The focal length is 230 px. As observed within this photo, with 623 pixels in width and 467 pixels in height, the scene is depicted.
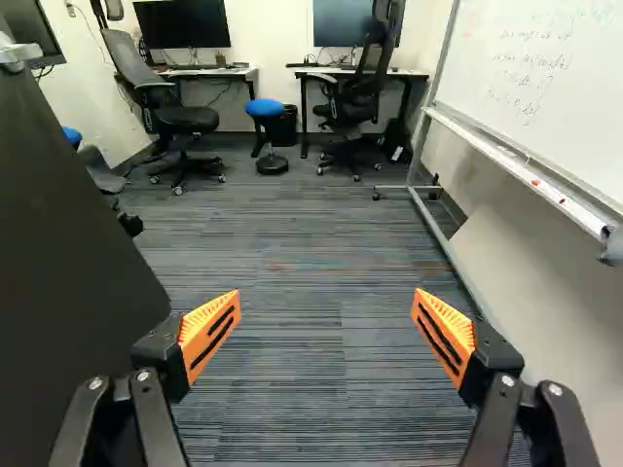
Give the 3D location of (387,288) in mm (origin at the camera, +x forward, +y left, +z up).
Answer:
(1246, -365, -238)

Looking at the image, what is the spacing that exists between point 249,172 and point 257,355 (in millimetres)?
1799

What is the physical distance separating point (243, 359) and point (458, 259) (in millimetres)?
1203

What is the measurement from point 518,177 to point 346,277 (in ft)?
2.790

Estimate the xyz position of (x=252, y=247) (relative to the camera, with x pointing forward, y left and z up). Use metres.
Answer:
(1.476, 0.429, -0.021)

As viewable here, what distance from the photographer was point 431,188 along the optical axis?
6.236ft

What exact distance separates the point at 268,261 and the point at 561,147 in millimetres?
1316

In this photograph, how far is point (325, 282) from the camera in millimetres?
1274

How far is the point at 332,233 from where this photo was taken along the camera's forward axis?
1595mm

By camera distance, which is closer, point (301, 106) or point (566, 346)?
point (566, 346)

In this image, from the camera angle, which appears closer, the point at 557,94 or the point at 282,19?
the point at 557,94

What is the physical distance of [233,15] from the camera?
220.8 cm

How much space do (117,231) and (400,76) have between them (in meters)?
2.469

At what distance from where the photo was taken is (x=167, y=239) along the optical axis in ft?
4.975

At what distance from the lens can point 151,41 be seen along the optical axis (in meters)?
2.167

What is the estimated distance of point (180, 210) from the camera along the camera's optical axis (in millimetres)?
1771

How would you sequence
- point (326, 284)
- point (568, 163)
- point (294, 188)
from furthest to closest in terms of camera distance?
point (294, 188)
point (326, 284)
point (568, 163)

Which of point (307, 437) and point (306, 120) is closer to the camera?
point (307, 437)

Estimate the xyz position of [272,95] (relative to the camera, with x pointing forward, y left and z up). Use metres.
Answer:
(2.679, 0.555, 1.722)

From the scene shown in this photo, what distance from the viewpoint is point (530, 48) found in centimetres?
77.0

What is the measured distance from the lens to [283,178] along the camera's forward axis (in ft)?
7.190

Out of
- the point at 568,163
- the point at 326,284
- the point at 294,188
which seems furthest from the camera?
the point at 294,188

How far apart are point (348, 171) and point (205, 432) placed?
217.4 centimetres
